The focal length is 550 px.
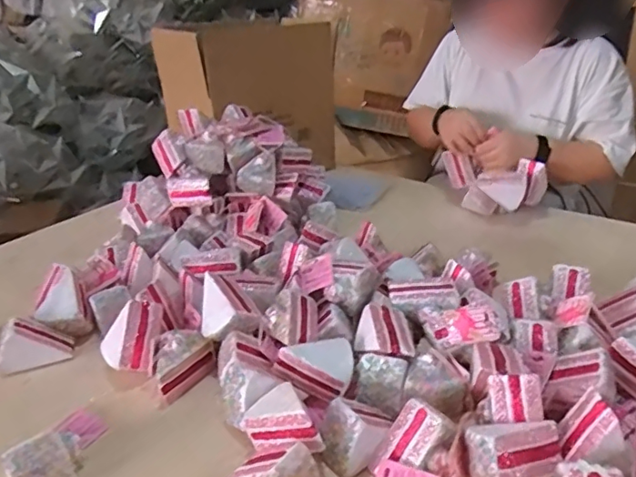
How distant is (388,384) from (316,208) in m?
0.531

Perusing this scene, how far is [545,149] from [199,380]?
845 mm

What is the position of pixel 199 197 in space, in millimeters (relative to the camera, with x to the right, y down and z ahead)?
(-221, -76, 1033)

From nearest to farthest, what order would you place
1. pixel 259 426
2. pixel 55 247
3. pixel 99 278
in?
1. pixel 259 426
2. pixel 99 278
3. pixel 55 247

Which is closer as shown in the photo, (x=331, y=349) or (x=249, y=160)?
(x=331, y=349)

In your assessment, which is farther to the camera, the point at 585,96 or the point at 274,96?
the point at 274,96

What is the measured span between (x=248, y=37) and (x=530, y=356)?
39.58 inches

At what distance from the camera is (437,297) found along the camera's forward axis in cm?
73.9

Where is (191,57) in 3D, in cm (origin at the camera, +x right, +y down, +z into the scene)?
(-29.6, -42.3, 129.2)

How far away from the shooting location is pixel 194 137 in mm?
1100

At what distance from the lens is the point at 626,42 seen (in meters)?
2.262

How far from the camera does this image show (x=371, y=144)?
274.2cm

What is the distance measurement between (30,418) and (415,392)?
1.666ft

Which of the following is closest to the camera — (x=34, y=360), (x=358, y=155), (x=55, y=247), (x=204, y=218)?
(x=34, y=360)

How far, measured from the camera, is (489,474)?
1.657ft

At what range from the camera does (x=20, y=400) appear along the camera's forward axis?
74.7cm

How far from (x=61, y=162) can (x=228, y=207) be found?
185.2 centimetres

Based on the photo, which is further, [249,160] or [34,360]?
[249,160]

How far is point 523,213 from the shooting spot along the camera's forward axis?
117.1 cm

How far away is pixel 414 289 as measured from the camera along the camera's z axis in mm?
755

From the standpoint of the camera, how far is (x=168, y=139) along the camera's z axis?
43.16 inches

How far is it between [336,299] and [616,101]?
2.774 ft

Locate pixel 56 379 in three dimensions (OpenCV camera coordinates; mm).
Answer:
(-359, 193, 764)
